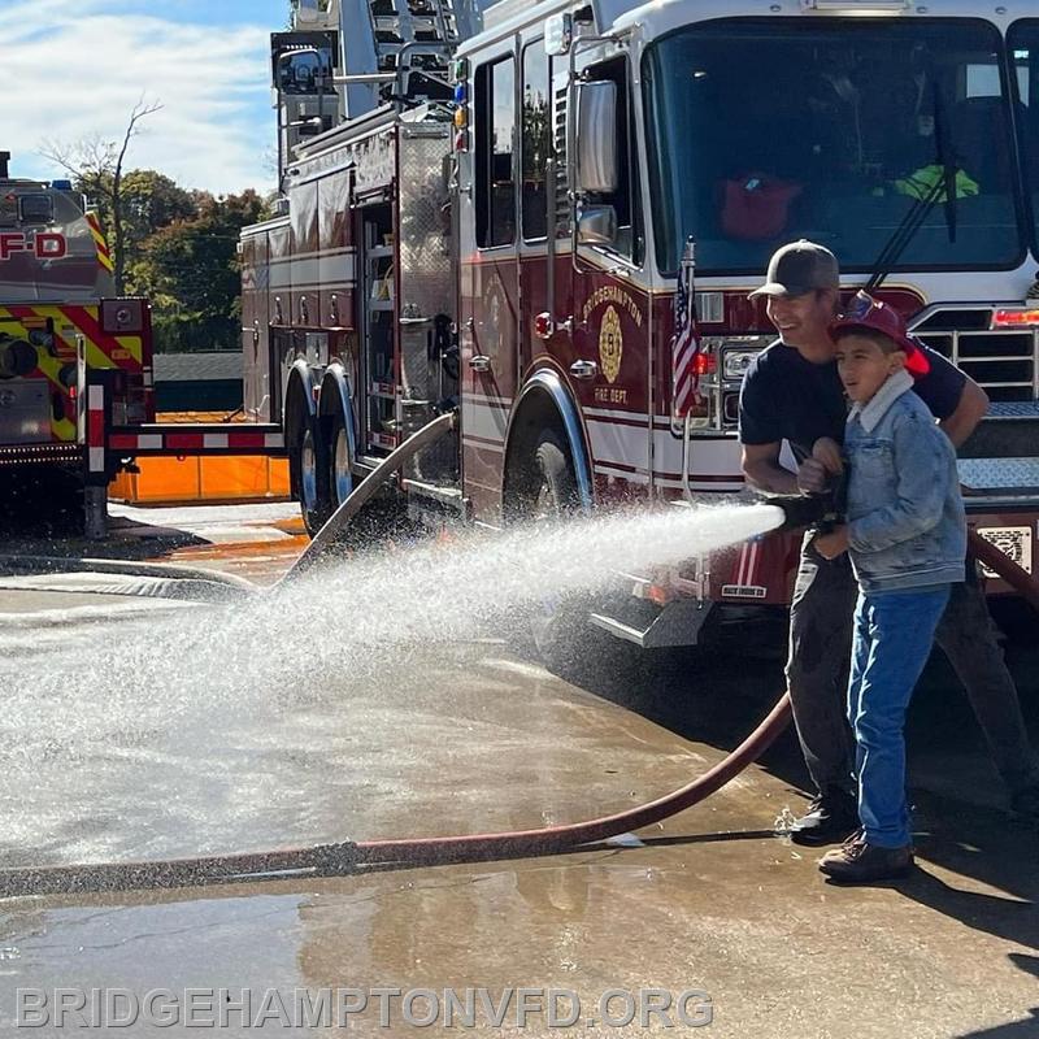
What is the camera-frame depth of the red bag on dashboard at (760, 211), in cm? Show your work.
Edge pixels: (721, 193), (800, 192)
True size parallel to the image plane ≈ 28.3 cm
Apparent size = sqrt((800 - 721)^2 + (193 - 192)^2) = 79 px
Focal length ≈ 1940 px
Distance = focal length * true size / apparent size = 1940 * 28.3 / 79 = 695.0 cm
